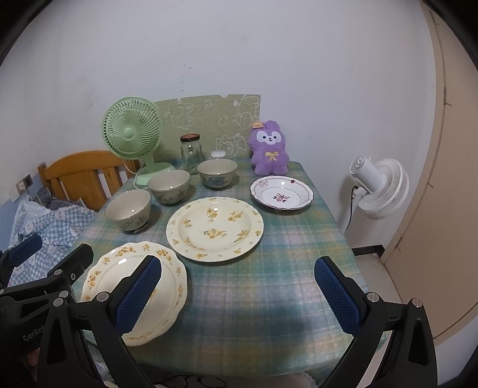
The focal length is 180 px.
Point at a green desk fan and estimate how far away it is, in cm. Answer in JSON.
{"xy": [131, 123], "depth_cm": 44.7}
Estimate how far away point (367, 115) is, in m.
0.618
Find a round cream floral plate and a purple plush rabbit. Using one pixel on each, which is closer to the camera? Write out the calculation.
Round cream floral plate: at (211, 229), depth: about 41.1 cm
Purple plush rabbit: at (268, 140), depth: about 62.0 cm
Depths: 41.1 < 62.0
Answer: round cream floral plate
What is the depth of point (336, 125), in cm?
66.5
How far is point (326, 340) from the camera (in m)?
0.199
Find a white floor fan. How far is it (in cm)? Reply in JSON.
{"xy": [384, 184], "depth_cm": 57.7}
